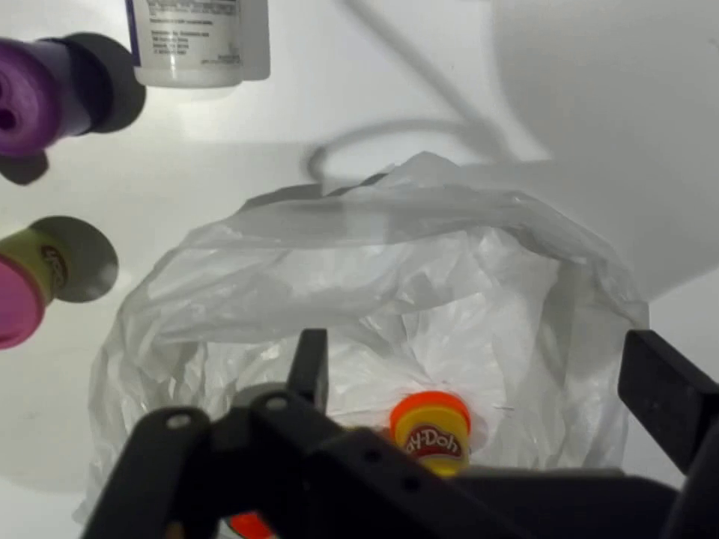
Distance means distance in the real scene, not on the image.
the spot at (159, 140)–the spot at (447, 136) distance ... 0.149 m
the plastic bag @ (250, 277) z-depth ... 0.270 m
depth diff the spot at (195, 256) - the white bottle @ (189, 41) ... 0.042 m
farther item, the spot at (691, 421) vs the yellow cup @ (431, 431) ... the yellow cup @ (431, 431)
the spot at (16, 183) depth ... 0.293 m
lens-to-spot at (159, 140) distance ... 0.285 m
